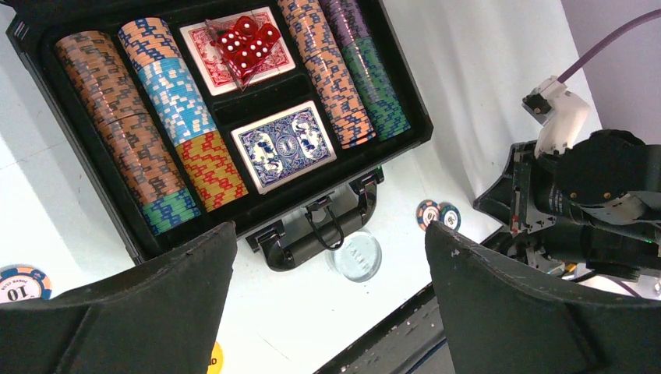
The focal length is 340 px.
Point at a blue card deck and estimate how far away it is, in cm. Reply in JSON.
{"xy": [283, 143], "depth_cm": 32.9}
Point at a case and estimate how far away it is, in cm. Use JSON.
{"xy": [49, 19], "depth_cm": 23.8}
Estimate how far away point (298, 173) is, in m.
0.34
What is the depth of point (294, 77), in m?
0.34
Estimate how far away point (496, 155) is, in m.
0.49
